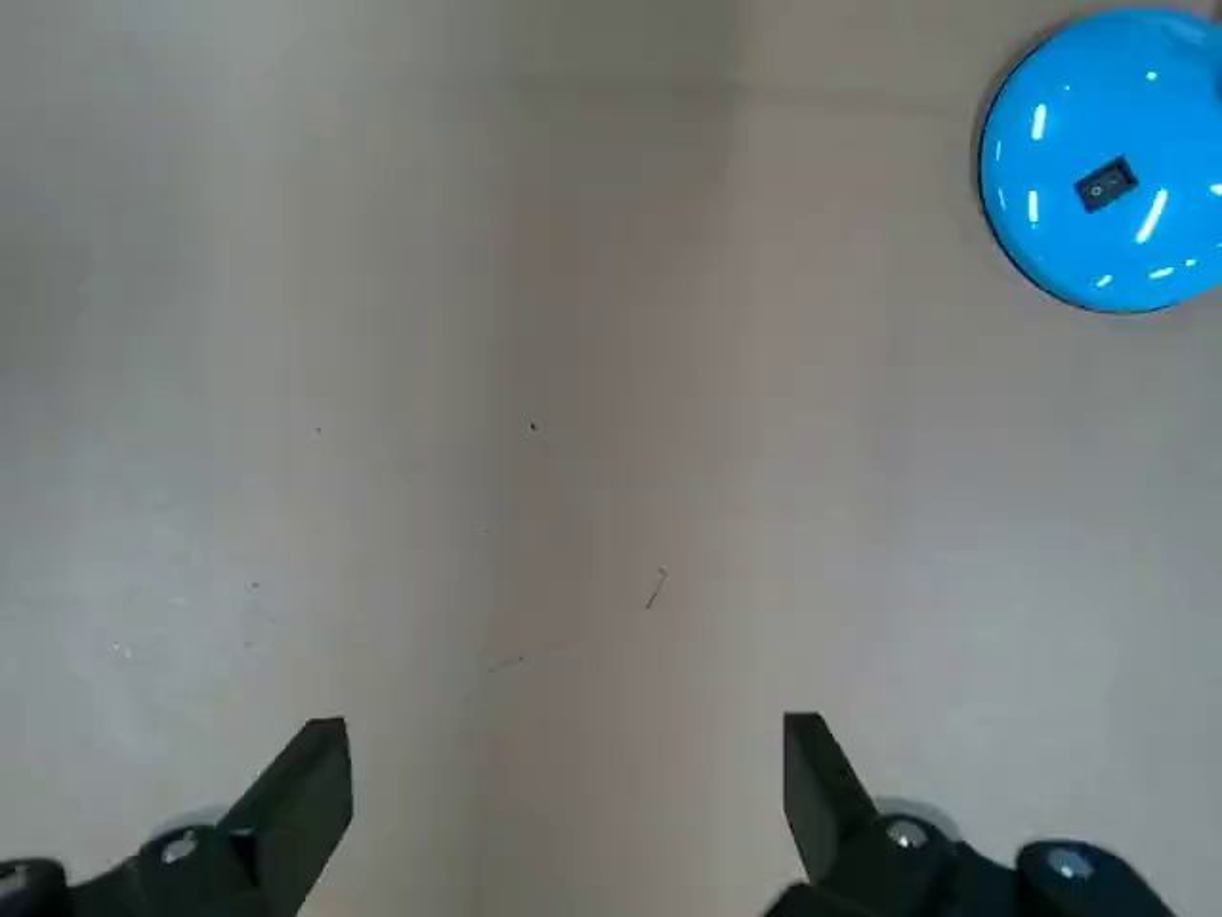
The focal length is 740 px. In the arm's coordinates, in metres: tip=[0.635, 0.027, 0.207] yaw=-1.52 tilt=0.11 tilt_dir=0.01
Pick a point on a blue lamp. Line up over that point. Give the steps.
Blue lamp: at (1100, 138)
Spot straight below the gripper: (595, 573)
Error right in the image ≈ 0.224 m
Error up in the image ≈ 0.194 m
Image right, in the arm's axes = (cos(yaw), sin(yaw)) = (cos(-1.52), sin(-1.52)) = (0.051, -0.999)
Image up, in the arm's axes = (-sin(yaw), cos(yaw)) = (0.999, 0.051)
Move = error right × image right + error up × image up = 0.224 × (0.051, -0.999) + 0.194 × (0.999, 0.051) = (0.205, -0.214) m
Goal = tip + move = (0.635, 0.027) + (0.205, -0.214) = (0.840, -0.187) m
Distance to move = √(0.205² + (-0.214)²) = 0.296 m
Lined up already (within 0.02 m)? 0.296 ≥ 0.02, so no
